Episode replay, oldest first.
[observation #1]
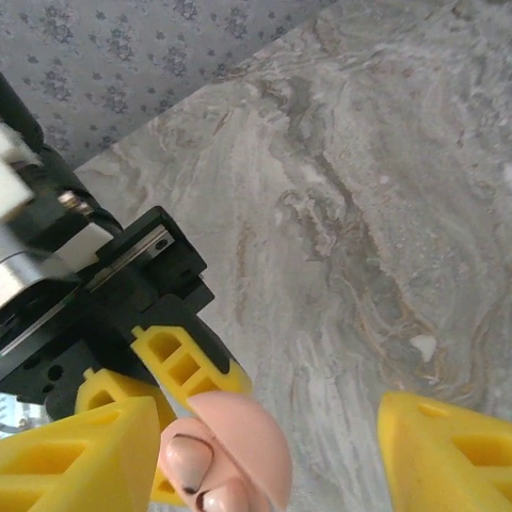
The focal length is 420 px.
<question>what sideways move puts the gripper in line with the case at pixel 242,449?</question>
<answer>Left 0.3 inches</answer>
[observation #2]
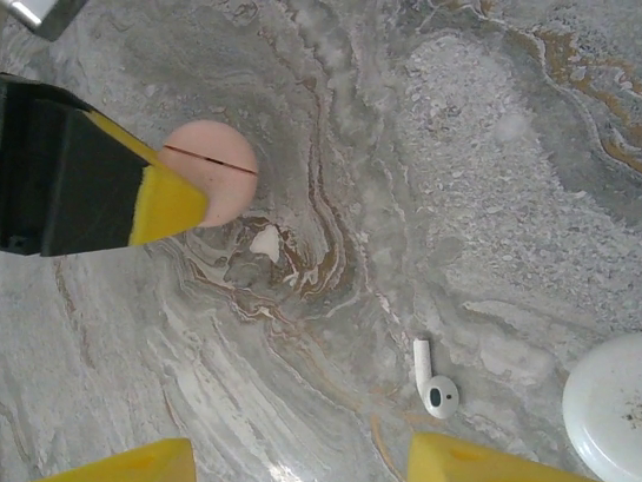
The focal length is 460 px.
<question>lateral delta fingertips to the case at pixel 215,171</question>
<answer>Left 1.5 inches</answer>
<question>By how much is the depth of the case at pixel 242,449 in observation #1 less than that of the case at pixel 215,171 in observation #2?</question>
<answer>3.4 inches</answer>
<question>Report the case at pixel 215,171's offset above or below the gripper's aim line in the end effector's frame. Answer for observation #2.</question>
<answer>Up 1.1 inches</answer>
